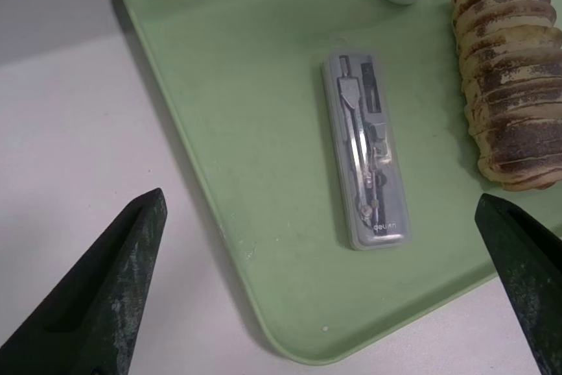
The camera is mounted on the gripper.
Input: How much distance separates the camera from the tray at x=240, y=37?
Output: 10.2 in
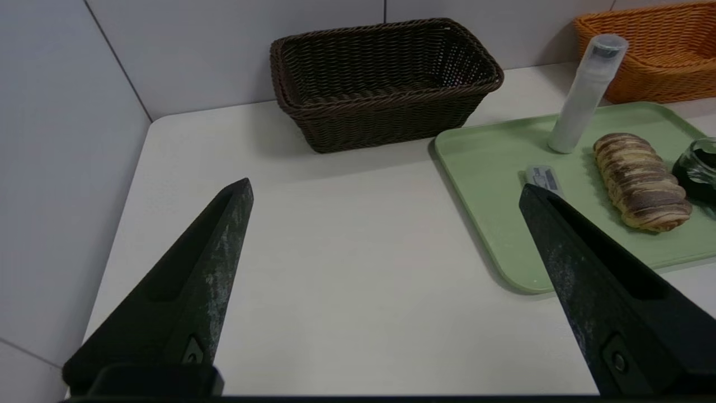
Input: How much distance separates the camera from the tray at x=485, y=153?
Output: 19.8 in
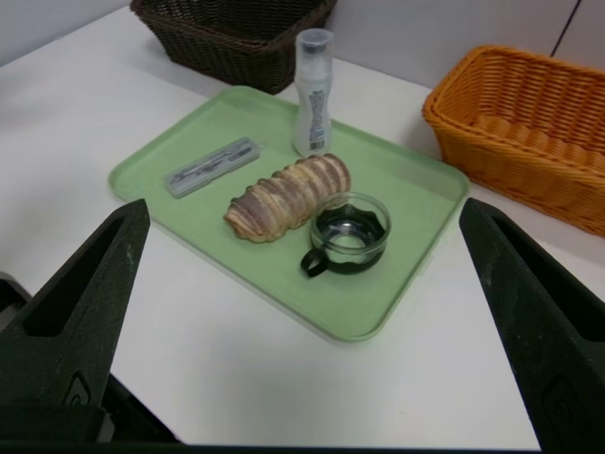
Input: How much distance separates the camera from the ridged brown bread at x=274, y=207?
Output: 16.6 in
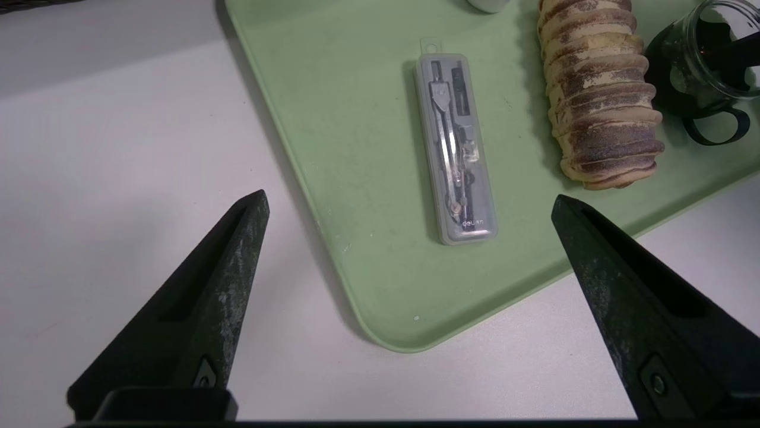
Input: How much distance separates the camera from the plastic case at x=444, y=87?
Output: 9.7 in
